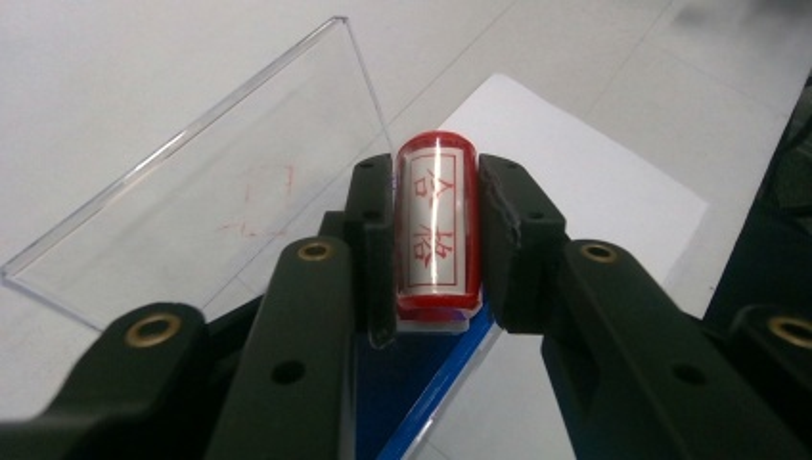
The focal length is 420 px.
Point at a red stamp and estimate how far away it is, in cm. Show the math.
Pixel: (437, 227)
Endpoints: (434, 131), (440, 328)
Apparent size = sqrt((440 - 434)**2 + (328 - 131)**2) = 197 px
Physical size ~ 5.2 cm
Distance from the camera = focal length * physical size / apparent size = 420 * 5.2 / 197 = 11.1 cm
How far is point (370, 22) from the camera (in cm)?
29.1
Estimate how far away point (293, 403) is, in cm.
5.0
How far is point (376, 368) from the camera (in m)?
0.178
